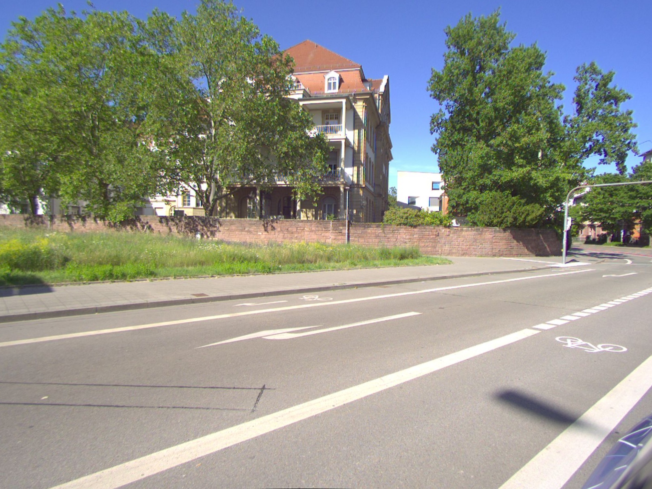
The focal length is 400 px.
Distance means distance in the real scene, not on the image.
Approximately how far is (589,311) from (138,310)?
31.4 feet

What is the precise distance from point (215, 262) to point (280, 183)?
2783cm

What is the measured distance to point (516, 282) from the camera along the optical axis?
591 inches

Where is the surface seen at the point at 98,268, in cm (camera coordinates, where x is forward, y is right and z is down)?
(1065, -613, 62)

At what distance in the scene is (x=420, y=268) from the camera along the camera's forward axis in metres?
18.2

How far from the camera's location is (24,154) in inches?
1359

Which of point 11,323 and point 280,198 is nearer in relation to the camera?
point 11,323

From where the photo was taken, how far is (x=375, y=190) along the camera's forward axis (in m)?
53.1

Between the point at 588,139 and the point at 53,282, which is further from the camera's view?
the point at 588,139

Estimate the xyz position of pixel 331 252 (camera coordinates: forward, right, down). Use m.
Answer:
(18.84, 0.23, 0.37)

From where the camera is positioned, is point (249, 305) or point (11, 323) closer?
point (11, 323)

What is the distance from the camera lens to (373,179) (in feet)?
171

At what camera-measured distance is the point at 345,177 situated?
133ft

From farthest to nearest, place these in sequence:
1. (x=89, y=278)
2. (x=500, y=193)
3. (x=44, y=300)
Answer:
(x=500, y=193)
(x=89, y=278)
(x=44, y=300)

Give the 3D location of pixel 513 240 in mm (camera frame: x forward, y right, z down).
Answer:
(33300, 15044, -339)

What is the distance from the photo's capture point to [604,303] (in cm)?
1026

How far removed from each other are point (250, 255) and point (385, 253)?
8.36 meters

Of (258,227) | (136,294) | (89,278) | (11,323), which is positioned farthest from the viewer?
(258,227)

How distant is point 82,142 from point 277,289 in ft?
98.3

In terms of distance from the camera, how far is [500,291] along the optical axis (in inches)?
480

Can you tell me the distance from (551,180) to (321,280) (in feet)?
87.2

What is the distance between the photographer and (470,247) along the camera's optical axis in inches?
1244

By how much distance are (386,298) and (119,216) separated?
1107 inches
